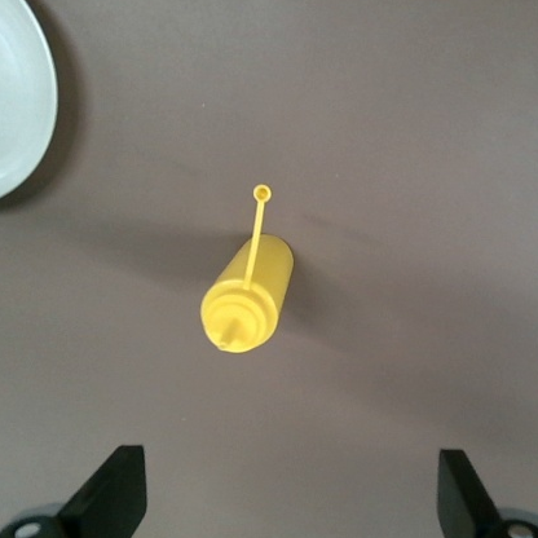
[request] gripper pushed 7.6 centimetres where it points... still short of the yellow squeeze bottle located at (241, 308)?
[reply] yep
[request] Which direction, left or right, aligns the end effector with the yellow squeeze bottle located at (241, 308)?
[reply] left
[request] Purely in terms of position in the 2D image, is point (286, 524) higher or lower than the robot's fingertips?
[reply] lower
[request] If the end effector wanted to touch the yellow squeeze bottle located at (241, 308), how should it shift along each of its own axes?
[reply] 4.0 centimetres left, 2.6 centimetres up and 13.4 centimetres forward
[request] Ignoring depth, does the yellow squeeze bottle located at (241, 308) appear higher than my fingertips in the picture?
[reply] yep
